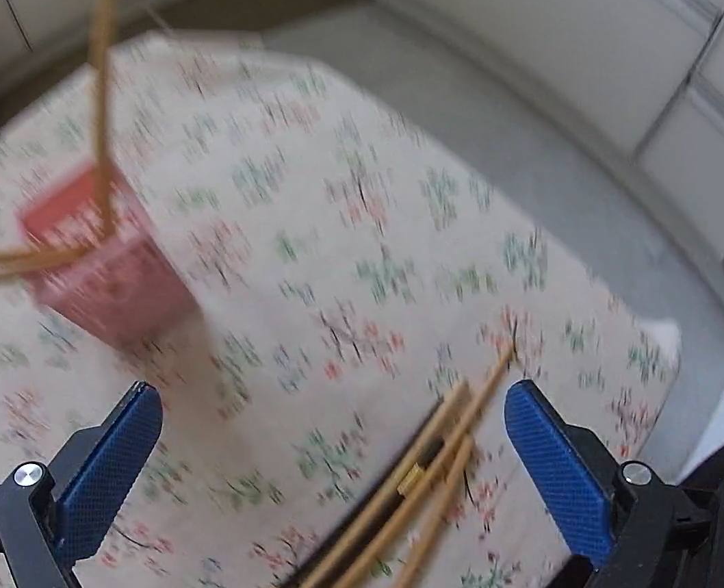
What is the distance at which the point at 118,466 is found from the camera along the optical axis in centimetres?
7.9

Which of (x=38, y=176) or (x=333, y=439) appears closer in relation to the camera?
(x=333, y=439)

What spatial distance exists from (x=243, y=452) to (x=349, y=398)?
7.4 centimetres

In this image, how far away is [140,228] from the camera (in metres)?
0.186

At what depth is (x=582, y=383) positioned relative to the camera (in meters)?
0.270

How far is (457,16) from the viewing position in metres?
0.722

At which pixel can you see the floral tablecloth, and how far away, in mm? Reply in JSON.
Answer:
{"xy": [376, 231], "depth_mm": 308}

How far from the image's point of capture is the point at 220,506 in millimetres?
224

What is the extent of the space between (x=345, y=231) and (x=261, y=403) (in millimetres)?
136

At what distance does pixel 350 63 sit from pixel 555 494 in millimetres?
873

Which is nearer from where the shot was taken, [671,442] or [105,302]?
[105,302]

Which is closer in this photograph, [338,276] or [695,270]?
[338,276]

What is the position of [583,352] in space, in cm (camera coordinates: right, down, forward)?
(16.3, 4.5, 27.9)

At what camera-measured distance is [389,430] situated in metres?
0.252

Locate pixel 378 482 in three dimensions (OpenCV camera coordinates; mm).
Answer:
(11, 115, 238)

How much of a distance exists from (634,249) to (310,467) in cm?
68.1

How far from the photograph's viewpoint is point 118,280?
20.0cm

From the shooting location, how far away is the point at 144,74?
14.19 inches
